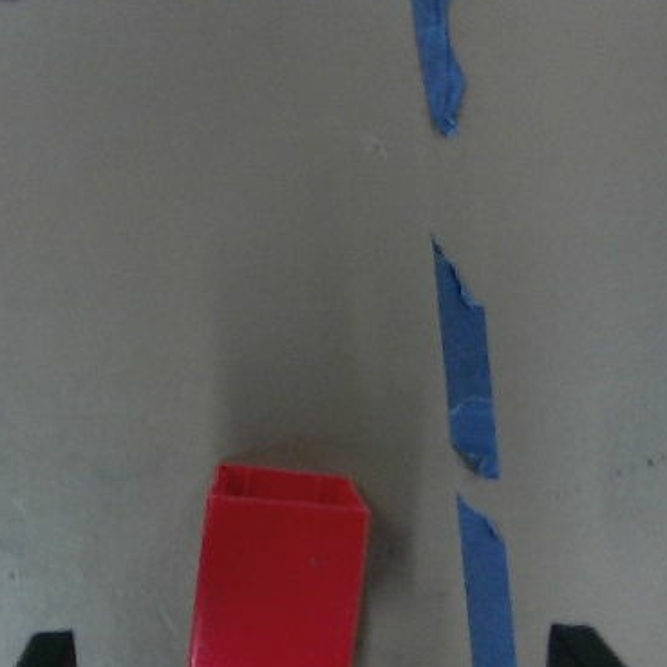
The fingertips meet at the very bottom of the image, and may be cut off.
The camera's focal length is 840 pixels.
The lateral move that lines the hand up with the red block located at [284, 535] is 0.2 inches to the left.
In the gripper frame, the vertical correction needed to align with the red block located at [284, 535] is 0.9 inches up.
